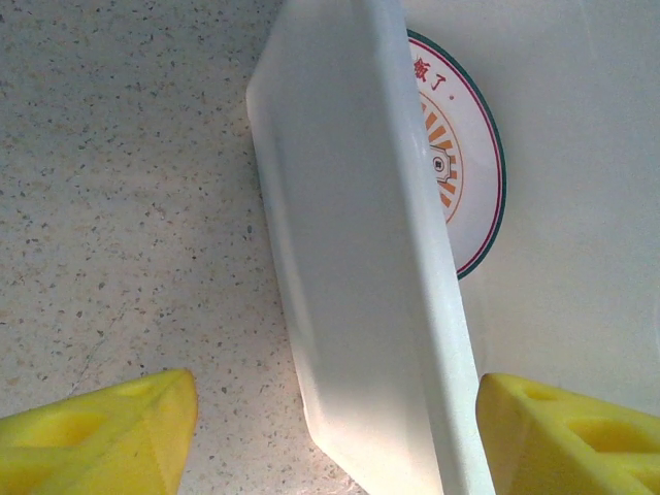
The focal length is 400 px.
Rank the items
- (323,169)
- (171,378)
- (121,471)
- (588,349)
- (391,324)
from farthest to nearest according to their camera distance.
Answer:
(588,349)
(323,169)
(391,324)
(171,378)
(121,471)

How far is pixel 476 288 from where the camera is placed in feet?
1.15

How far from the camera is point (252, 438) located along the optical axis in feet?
0.84

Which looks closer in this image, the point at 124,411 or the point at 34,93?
the point at 124,411

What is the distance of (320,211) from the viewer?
180 millimetres

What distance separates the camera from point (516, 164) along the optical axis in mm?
316

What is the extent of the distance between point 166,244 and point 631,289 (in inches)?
11.80

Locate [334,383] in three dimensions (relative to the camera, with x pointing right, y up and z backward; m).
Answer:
(0.002, -0.068, -0.200)

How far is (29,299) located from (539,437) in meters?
0.24

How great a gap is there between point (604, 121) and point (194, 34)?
0.28 m

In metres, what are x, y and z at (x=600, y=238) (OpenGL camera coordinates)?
(0.185, 0.006, -0.271)

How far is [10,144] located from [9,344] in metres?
0.11

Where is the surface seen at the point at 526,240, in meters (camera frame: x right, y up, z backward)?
(0.156, 0.005, -0.317)

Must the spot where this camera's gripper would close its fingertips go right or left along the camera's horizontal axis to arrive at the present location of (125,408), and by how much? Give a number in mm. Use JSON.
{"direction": "left", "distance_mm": 38}

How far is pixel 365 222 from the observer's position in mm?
138

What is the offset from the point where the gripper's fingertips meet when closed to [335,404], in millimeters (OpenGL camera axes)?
(2, -47, -113)

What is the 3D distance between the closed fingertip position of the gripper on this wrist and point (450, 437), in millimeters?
40

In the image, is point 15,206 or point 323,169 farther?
point 15,206

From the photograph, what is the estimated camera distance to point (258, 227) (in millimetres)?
276

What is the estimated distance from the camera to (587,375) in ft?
0.95

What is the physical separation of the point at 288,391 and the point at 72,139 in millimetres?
205

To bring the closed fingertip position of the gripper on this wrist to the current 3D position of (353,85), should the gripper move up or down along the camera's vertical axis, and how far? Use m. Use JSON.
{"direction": "up", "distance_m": 0.087}

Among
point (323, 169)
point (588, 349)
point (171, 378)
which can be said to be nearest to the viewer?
point (171, 378)

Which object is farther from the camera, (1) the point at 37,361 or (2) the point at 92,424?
(1) the point at 37,361

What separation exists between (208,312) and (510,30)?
0.29 metres

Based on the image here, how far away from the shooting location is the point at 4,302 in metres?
0.21

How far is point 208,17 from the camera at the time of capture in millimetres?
278
